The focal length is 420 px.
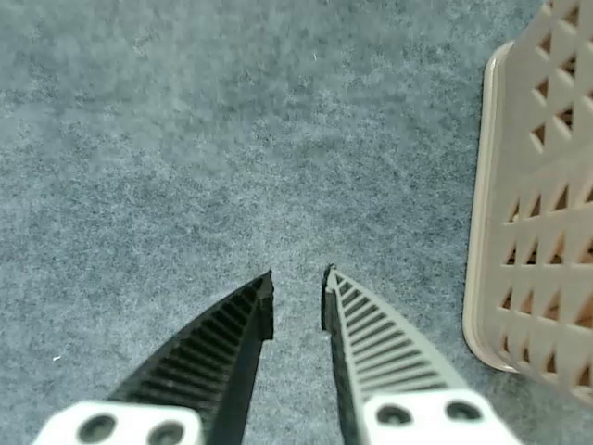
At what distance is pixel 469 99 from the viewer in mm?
188

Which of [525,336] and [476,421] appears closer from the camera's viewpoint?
[476,421]

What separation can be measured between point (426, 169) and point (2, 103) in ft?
0.676

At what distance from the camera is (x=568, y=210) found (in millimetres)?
114

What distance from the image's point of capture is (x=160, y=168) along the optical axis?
19.5 centimetres

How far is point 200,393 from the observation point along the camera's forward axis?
8.3cm

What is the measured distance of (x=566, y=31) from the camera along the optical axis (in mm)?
125

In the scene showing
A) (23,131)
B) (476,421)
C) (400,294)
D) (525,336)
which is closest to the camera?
(476,421)

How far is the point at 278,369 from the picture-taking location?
181mm

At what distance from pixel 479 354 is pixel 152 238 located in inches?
5.90

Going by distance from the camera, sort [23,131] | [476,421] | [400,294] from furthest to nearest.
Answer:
[23,131] → [400,294] → [476,421]

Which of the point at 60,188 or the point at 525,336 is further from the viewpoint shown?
the point at 60,188

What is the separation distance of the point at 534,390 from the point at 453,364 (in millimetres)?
33

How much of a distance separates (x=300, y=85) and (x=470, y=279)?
0.374 feet

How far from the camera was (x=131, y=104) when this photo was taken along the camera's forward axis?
7.87 inches

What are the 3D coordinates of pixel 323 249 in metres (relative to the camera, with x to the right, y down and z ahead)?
(0.012, 0.012, 0.186)

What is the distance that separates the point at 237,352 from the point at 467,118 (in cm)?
14.9

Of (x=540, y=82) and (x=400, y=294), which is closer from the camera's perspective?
(x=540, y=82)

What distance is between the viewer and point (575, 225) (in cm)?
11.0

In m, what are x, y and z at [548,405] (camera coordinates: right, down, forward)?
(0.104, 0.075, 0.171)

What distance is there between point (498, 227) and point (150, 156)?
6.05 inches

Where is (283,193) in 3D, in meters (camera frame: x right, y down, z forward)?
(-0.005, -0.013, 0.190)

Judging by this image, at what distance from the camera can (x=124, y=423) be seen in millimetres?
71
